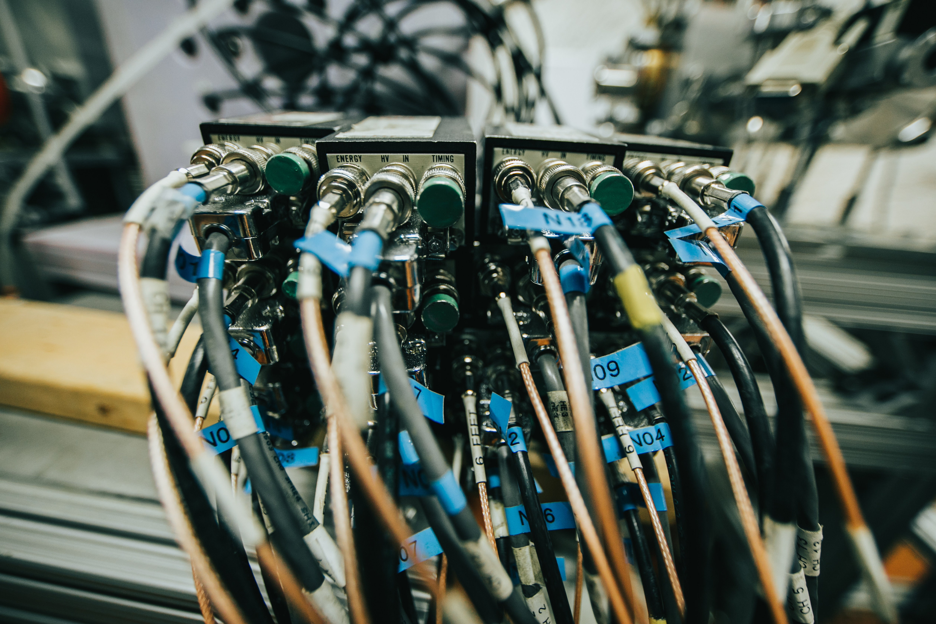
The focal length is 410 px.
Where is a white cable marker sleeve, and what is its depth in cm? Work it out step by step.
Location: (354, 364)
Edges: (350, 313), (359, 428)
Size in the image = sqrt((359 - 350)**2 + (428 - 313)**2) = 115 px
True size ~ 2.7 cm
Distance = focal length * true size / size in the image = 410 * 2.7 / 115 = 9.6 cm
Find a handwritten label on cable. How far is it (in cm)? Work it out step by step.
Location: (548, 512)
Edges: (507, 520), (574, 516)
Size in the image = sqrt((574 - 507)**2 + (520 - 516)**2) = 67 px
True size ~ 2.4 cm
Distance = focal length * true size / size in the image = 410 * 2.4 / 67 = 14.7 cm
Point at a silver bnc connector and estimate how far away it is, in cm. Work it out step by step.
Location: (240, 171)
Edges: (205, 190), (279, 149)
Size in the image = sqrt((279 - 205)**2 + (190 - 149)**2) = 85 px
True size ~ 3.0 cm
Distance = focal length * true size / size in the image = 410 * 3.0 / 85 = 14.5 cm
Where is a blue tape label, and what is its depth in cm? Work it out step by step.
Location: (544, 220)
Edges: (501, 214), (591, 225)
Size in the image = sqrt((591 - 501)**2 + (225 - 214)**2) = 91 px
True size ~ 2.6 cm
Distance = focal length * true size / size in the image = 410 * 2.6 / 91 = 11.7 cm
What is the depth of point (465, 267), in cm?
16.7
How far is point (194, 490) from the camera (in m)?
0.108
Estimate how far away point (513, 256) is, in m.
0.171
